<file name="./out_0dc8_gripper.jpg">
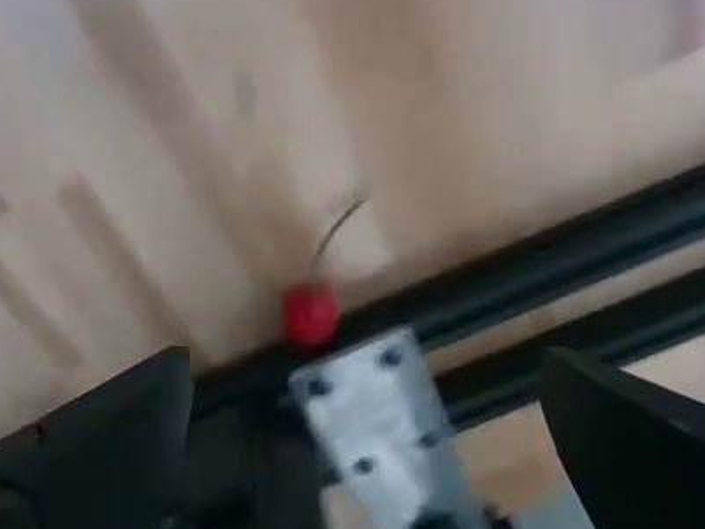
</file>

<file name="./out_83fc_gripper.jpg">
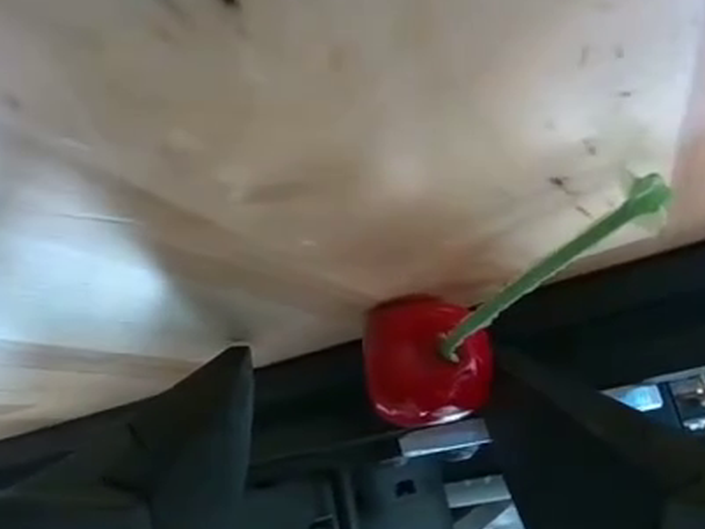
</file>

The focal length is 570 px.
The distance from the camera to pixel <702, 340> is 3.7 in.
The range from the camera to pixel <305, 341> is 4.4 in.
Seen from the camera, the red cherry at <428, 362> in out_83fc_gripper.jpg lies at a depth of 3.6 in.
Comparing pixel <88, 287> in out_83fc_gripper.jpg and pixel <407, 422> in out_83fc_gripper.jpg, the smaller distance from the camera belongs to pixel <88, 287> in out_83fc_gripper.jpg.
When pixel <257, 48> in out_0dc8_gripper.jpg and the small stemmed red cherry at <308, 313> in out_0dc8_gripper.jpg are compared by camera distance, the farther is the small stemmed red cherry at <308, 313> in out_0dc8_gripper.jpg.
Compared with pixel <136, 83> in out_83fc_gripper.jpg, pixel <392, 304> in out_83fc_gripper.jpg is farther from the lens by 2.3 in.
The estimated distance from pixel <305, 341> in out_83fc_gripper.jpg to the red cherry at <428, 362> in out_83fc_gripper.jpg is 1.2 in.
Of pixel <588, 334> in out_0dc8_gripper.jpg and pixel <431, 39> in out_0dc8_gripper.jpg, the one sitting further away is pixel <588, 334> in out_0dc8_gripper.jpg.
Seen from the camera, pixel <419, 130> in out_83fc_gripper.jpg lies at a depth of 1.8 in.
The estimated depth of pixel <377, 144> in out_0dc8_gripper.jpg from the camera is 8.1 in.
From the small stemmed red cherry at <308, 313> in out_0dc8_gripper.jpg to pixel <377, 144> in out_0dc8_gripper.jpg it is 2.7 in.
